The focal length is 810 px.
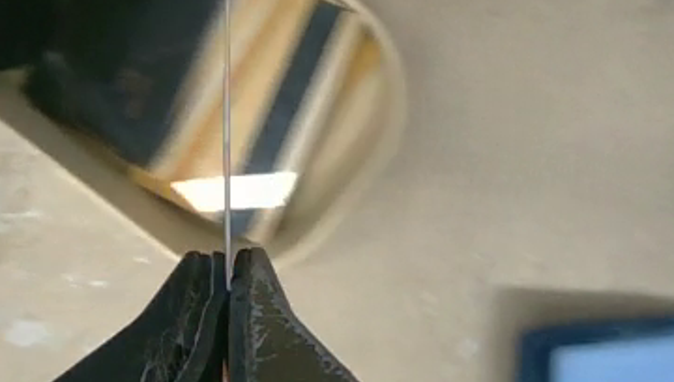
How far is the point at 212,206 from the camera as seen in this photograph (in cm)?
28.3

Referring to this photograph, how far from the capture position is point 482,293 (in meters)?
0.31

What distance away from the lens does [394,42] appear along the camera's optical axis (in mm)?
282

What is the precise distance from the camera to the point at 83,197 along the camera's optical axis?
301 mm

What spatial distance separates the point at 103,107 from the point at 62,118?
1.6cm

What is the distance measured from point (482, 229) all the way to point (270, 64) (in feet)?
0.33

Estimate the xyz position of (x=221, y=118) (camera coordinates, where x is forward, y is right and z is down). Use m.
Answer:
(0.273, -0.040, -0.025)

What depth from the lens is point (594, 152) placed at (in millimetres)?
294

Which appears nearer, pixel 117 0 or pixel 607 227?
pixel 117 0

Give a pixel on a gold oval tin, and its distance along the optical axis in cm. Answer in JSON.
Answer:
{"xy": [379, 96], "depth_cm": 28.8}

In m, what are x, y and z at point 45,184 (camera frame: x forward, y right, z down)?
(0.299, -0.111, -0.002)

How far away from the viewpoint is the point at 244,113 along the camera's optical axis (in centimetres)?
27.4

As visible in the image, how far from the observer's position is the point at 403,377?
1.047ft

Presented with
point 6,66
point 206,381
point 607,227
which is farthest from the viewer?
point 607,227

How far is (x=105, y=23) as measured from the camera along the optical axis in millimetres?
262

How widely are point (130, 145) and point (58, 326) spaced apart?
0.293ft

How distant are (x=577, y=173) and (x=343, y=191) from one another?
84 millimetres

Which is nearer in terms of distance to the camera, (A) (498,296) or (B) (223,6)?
(B) (223,6)
